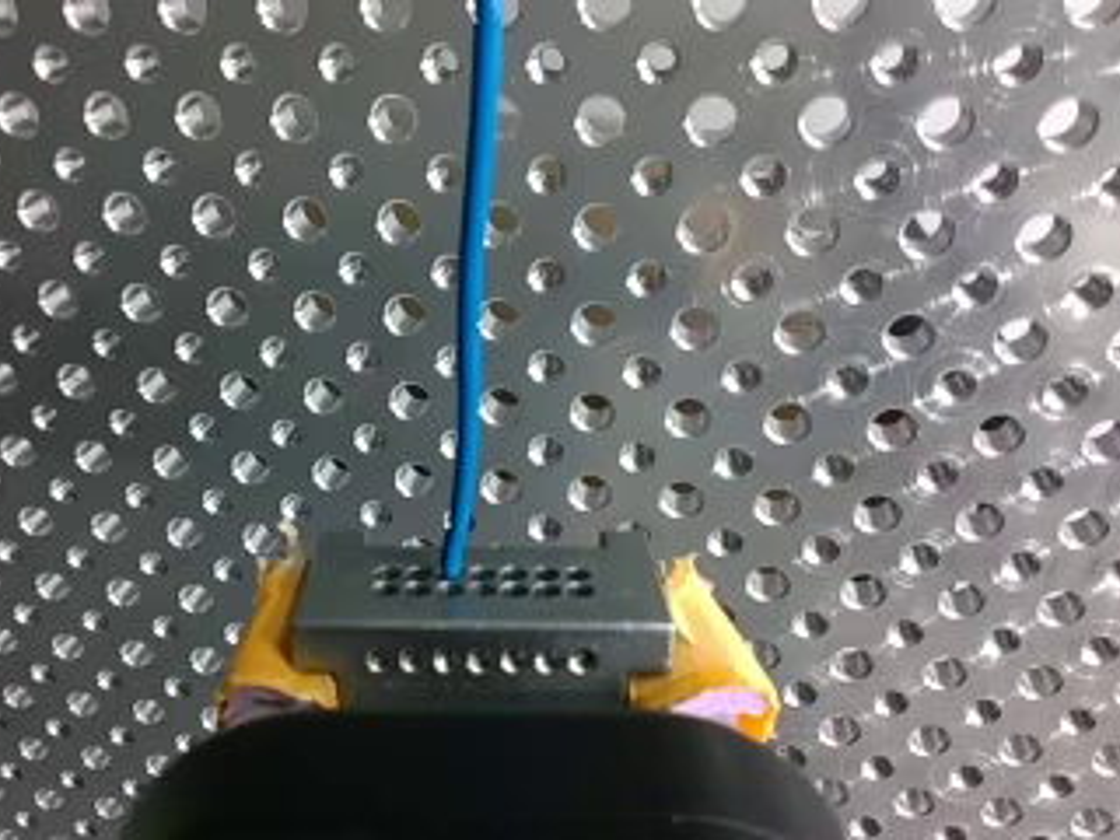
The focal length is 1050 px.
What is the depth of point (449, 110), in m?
0.20
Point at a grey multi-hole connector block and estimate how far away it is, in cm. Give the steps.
Location: (530, 635)
Edge pixels: (295, 620), (670, 624)
Apparent size = √((670 − 295)² + (624 − 620)²) = 375 px
True size ≈ 4.0 cm
Depth = focal length × true size / apparent size = 1050 × 4.0 / 375 = 11.2 cm
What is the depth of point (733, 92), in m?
0.19
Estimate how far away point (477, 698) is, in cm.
11.5
